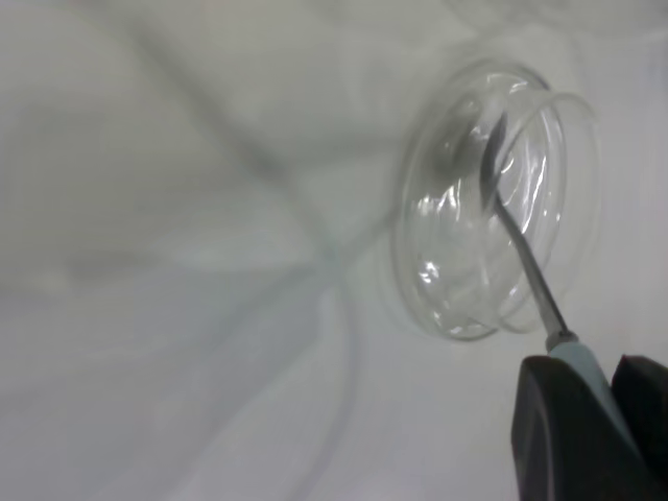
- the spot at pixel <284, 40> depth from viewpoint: 15.0 centimetres
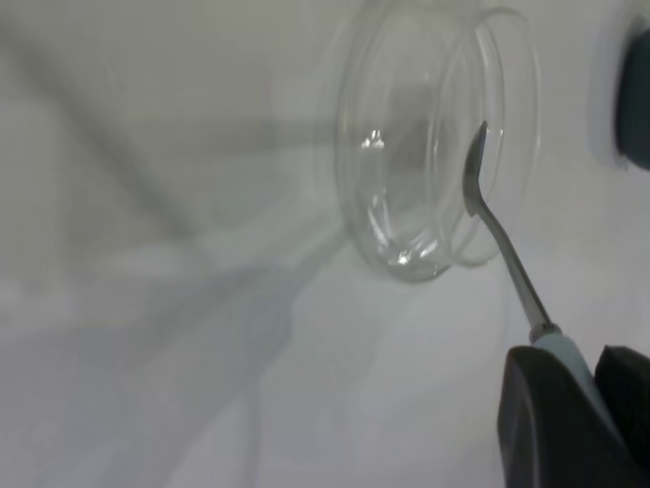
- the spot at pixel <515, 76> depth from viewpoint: 26.7 centimetres
